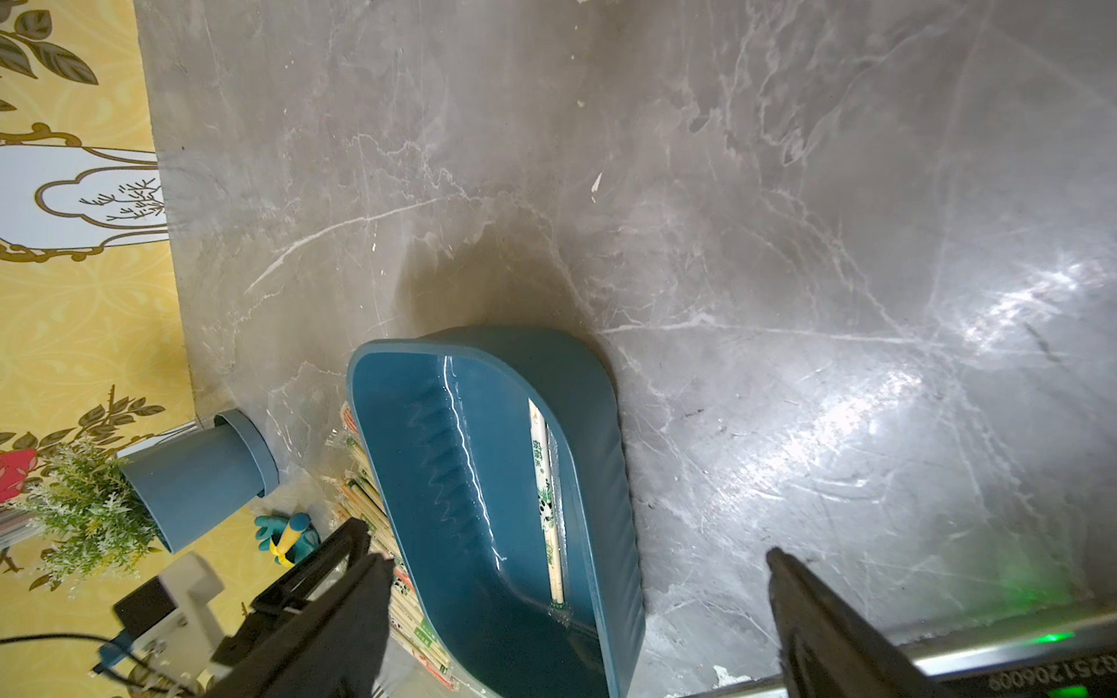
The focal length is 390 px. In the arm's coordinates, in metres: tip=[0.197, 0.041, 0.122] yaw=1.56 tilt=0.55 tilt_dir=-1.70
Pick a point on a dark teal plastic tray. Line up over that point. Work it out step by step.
Dark teal plastic tray: pixel (440, 391)
Where the gripper would land: (698, 374)
Gap right in the image ≈ -0.171 m
Gap up in the image ≈ -0.051 m
Image right, in the arm's axes = (cos(yaw), sin(yaw)) = (cos(1.56), sin(1.56)) = (0.011, 1.000)
Image up, in the arm's axes = (-sin(yaw), cos(yaw)) = (-1.000, 0.011)
Move = gap right × image right + gap up × image up = -0.171 × (0.011, 1.000) + (-0.051) × (-1.000, 0.011) = (0.049, -0.172) m
Goal = tip + move = (0.197, 0.041) + (0.049, -0.172) = (0.246, -0.131) m
Length of the move = √(0.049² + (-0.172)²) = 0.179 m
Lined up already (within 0.02 m)? 0.179 ≥ 0.02, so no
